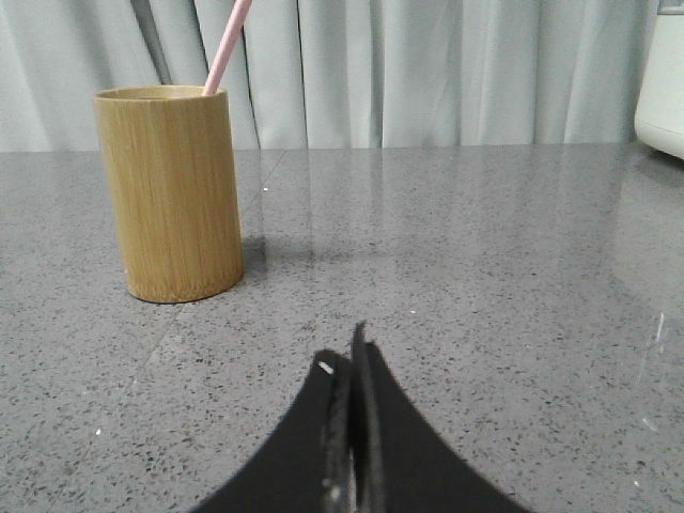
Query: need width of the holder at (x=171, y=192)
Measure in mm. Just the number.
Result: 76
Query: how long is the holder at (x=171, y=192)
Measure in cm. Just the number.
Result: 15.1
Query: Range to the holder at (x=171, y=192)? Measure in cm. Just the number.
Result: 31.8
